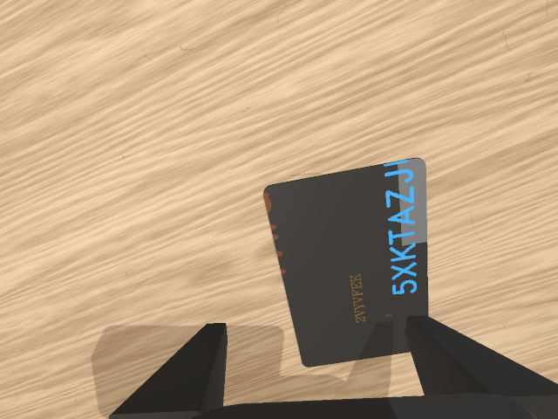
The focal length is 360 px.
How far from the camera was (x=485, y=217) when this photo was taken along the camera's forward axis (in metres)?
0.125

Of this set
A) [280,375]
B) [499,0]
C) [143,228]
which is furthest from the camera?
[280,375]

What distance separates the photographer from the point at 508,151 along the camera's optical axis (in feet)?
0.377

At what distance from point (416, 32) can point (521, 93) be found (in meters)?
0.038

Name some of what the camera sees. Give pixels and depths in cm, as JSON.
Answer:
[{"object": "card", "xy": [352, 258], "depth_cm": 13.1}]

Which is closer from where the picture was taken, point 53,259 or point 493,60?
point 493,60

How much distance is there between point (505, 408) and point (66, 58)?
13.2cm

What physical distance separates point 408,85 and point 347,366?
11.7 cm

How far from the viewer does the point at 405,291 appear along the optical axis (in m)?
0.137

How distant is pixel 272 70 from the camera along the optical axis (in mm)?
103

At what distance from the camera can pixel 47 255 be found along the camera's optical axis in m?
0.129

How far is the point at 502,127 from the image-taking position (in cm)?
11.2

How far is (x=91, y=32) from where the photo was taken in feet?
0.323

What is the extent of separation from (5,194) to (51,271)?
0.032 metres

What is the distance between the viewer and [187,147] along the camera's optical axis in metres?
0.113

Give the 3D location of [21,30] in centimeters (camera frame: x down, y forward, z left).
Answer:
(-4.9, 9.8, 7.1)

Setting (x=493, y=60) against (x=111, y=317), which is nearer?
(x=493, y=60)

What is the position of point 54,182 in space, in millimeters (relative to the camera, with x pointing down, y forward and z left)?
(-9, 117, 74)
